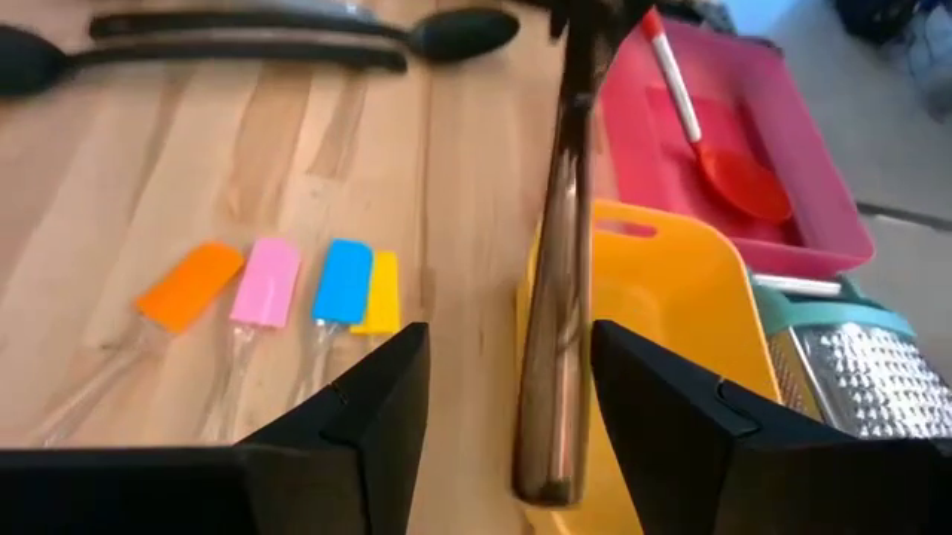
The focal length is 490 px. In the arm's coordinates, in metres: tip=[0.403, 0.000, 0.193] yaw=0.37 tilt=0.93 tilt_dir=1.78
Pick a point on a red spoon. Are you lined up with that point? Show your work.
Red spoon: pixel (745, 183)
Where the gripper would land, going straight down: (418, 479)
Offset right in the image ≈ 0.291 m
Offset up in the image ≈ 0.265 m
Image right, in the arm's axes = (cos(yaw), sin(yaw)) = (cos(0.37), sin(0.37)) = (0.932, 0.362)
Image up, in the arm's axes = (-sin(yaw), cos(yaw)) = (-0.362, 0.932)
Move = offset right * image right + offset up * image up = 0.291 * (0.932, 0.362) + 0.265 * (-0.362, 0.932) = (0.175, 0.352) m
Target = tip + move = (0.403, 0.000) + (0.175, 0.352) = (0.578, 0.352) m
Length of the move = sqrt(0.175^2 + 0.352^2) = 0.393 m
Lined up (within 0.02 m)? 0.393 >= 0.02, so no
